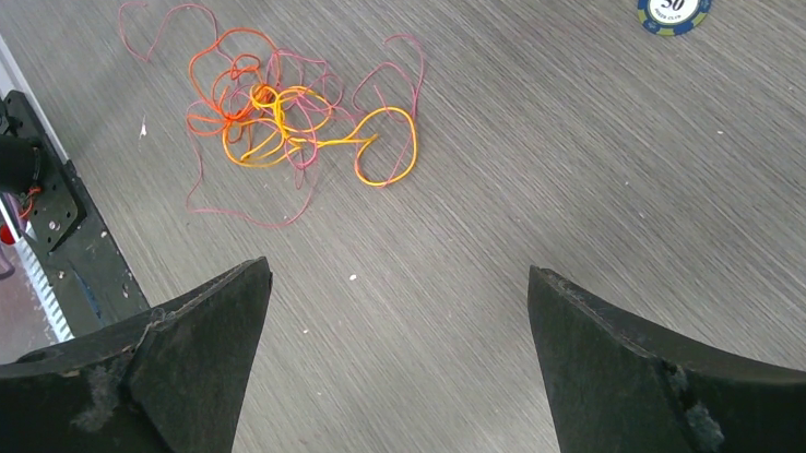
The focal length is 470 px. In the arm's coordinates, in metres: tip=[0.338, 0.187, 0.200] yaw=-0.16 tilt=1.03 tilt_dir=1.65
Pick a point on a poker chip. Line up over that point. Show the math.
Poker chip: at (674, 0)
Spot straight below the gripper: (504, 272)
Gap right in the picture ≈ 0.110 m
Gap up in the picture ≈ 0.167 m
Picture right, in the arm's axes = (cos(yaw), sin(yaw)) = (cos(-0.16), sin(-0.16)) = (0.987, -0.159)
Picture up, in the arm's axes = (-sin(yaw), cos(yaw)) = (0.159, 0.987)
Move = gap right * picture right + gap up * picture up = 0.110 * (0.987, -0.159) + 0.167 * (0.159, 0.987) = (0.135, 0.147) m
Target = tip + move = (0.338, 0.187) + (0.135, 0.147) = (0.473, 0.334) m
Length of the move = sqrt(0.135^2 + 0.147^2) = 0.200 m
Lined up before the move (within 0.02 m)? 0.200 >= 0.02, so no
